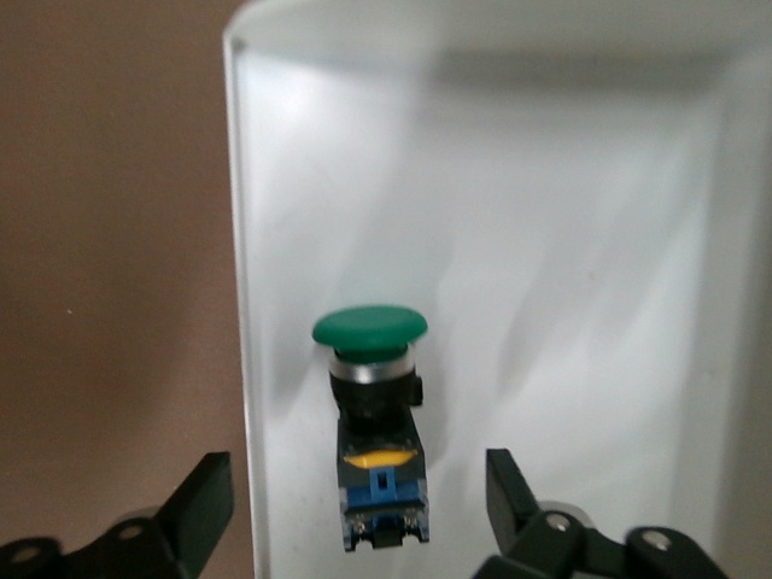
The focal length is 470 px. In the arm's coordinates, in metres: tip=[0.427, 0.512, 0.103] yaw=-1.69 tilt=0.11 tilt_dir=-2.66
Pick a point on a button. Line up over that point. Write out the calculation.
Button: at (370, 409)
Where the gripper would land: (357, 402)
Offset right in the image ≈ 0.006 m
Offset up in the image ≈ -0.003 m
Image right, in the arm's axes = (cos(yaw), sin(yaw)) = (cos(-1.69), sin(-1.69)) = (-0.119, -0.993)
Image up, in the arm's axes = (-sin(yaw), cos(yaw)) = (0.993, -0.119)
Move = offset right × image right + offset up × image up = 0.006 × (-0.119, -0.993) + (-0.003) × (0.993, -0.119) = (-0.004, -0.006) m
Goal = tip + move = (0.427, 0.512) + (-0.004, -0.006) = (0.423, 0.506) m
Distance to move = √((-0.004)² + (-0.006)²) = 0.007 m
Lined up already (within 0.02 m)? 0.007 < 0.02, so yes
